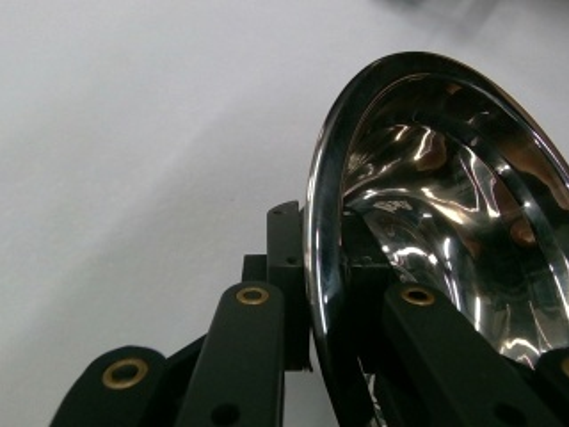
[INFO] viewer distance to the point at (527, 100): 24.8 cm
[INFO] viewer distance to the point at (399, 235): 16.7 cm
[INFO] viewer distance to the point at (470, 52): 25.6 cm
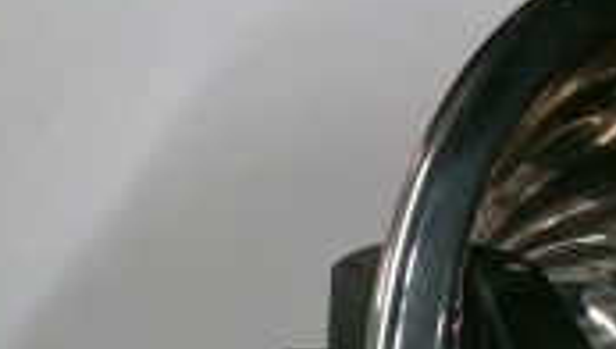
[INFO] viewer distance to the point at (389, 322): 7.8 cm
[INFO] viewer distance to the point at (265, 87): 15.4 cm
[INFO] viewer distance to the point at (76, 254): 13.5 cm
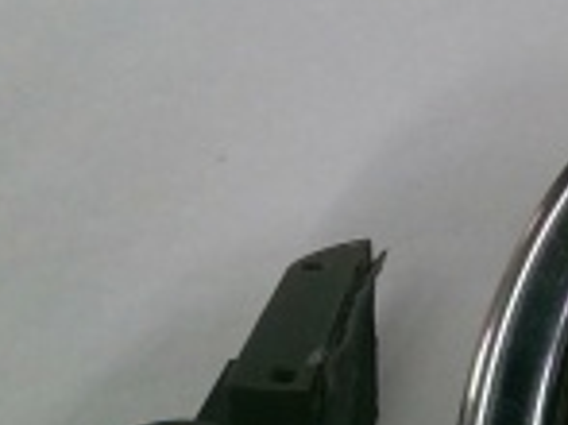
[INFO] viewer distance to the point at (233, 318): 12.4 cm
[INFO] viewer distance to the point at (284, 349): 7.6 cm
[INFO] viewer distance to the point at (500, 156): 13.7 cm
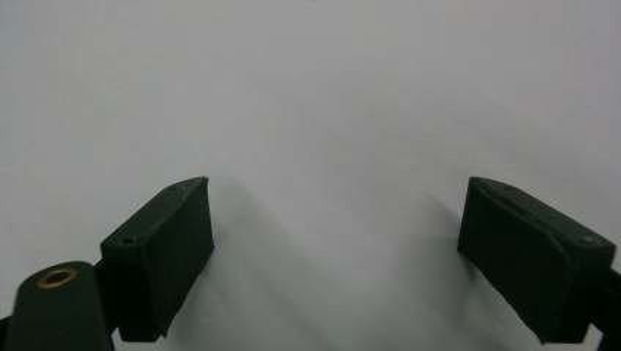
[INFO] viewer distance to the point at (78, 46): 15.0 cm
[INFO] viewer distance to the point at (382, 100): 12.9 cm
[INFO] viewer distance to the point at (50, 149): 12.2 cm
